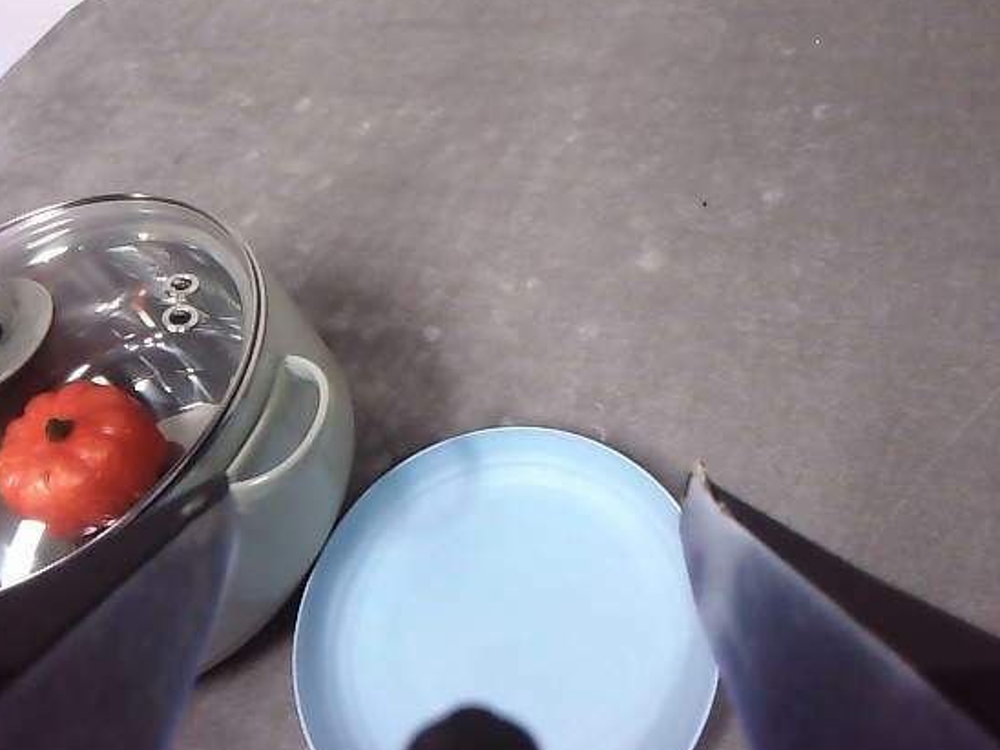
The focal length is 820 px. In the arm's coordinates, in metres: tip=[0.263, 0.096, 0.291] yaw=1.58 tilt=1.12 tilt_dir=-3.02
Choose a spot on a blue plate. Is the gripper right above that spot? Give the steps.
Blue plate: at (504, 603)
Spot straight below the gripper: below the image
Gap right in the image ≈ -0.035 m
Gap up in the image ≈ 0.104 m
Image right, in the arm's axes = (cos(yaw), sin(yaw)) = (cos(1.58), sin(1.58)) = (-0.009, 1.000)
Image up, in the arm's axes = (-sin(yaw), cos(yaw)) = (-1.000, -0.009)
Move = gap right × image right + gap up × image up = -0.035 × (-0.009, 1.000) + 0.104 × (-1.000, -0.009) = (-0.104, -0.036) m
Goal = tip + move = (0.263, 0.096) + (-0.104, -0.036) = (0.159, 0.060) m
Distance to move = √((-0.104)² + (-0.036)²) = 0.110 m
Lined up (within 0.02 m)? 0.110 ≥ 0.02, so no
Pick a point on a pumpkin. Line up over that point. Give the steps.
Pumpkin: at (83, 455)
Spot straight below the gripper: below the image
Gap right in the image ≈ -0.225 m
Gap up in the image ≈ 0.156 m
Image right, in the arm's axes = (cos(yaw), sin(yaw)) = (cos(1.58), sin(1.58)) = (-0.009, 1.000)
Image up, in the arm's axes = (-sin(yaw), cos(yaw)) = (-1.000, -0.009)
Move = gap right × image right + gap up × image up = -0.225 × (-0.009, 1.000) + 0.156 × (-1.000, -0.009) = (-0.154, -0.226) m
Goal = tip + move = (0.263, 0.096) + (-0.154, -0.226) = (0.109, -0.130) m
Distance to move = √((-0.154)² + (-0.226)²) = 0.273 m
Lined up to begin with (within 0.02 m)? 0.273 ≥ 0.02, so no
